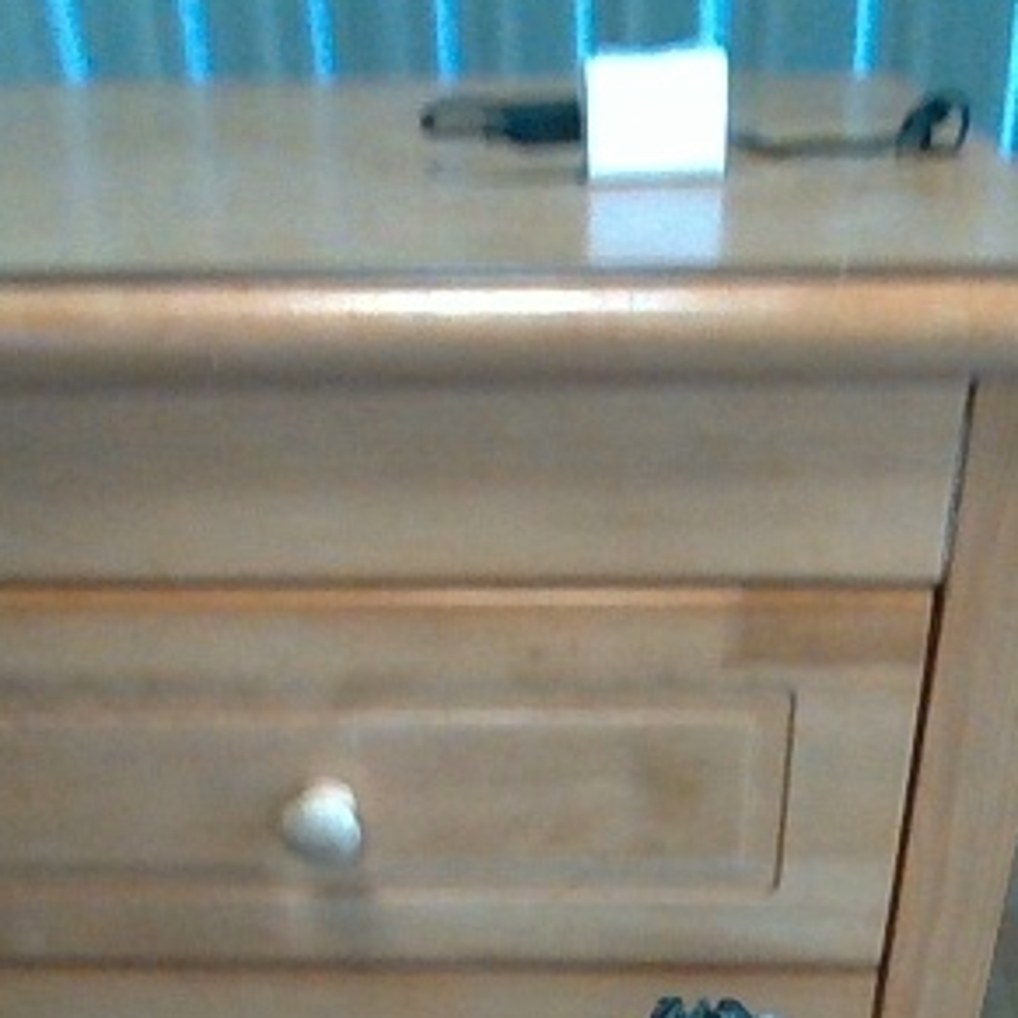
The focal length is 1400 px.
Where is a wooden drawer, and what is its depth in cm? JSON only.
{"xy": [543, 477], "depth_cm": 38.6}
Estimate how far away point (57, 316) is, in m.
0.358
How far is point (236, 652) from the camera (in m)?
0.420
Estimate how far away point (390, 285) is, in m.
0.359
